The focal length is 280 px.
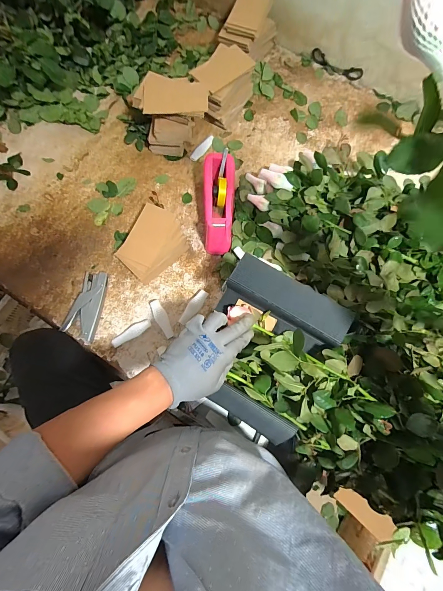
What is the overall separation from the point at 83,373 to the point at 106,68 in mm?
802

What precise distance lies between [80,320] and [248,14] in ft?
2.807

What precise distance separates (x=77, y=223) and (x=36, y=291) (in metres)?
0.187

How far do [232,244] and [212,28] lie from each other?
2.358 ft

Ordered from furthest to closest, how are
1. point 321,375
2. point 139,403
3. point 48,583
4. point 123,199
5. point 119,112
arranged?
point 119,112 > point 123,199 > point 321,375 > point 139,403 > point 48,583

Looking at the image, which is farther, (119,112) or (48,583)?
(119,112)

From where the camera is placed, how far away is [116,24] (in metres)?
0.844

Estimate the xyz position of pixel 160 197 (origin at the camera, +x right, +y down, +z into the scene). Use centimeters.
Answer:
(-15.3, -24.6, 71.0)

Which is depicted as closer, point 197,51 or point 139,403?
point 139,403

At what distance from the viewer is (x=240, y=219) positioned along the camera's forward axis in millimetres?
672

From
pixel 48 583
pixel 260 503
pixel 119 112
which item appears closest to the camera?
pixel 48 583

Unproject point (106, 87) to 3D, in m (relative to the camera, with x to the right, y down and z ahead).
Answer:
(-0.320, -0.579, 0.784)

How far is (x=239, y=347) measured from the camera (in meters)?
0.433

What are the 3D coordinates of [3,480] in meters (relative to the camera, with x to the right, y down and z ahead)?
(-0.216, 0.184, 0.279)

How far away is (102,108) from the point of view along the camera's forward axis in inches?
30.25

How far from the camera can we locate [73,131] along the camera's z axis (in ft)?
2.436

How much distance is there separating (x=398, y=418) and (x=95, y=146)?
88.4 centimetres

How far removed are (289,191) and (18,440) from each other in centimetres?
65.6

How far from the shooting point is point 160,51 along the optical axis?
2.637 ft

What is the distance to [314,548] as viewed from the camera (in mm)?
236

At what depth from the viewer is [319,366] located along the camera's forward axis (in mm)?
439

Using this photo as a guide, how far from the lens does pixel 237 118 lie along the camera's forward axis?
76.9 centimetres

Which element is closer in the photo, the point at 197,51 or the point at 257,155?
the point at 257,155
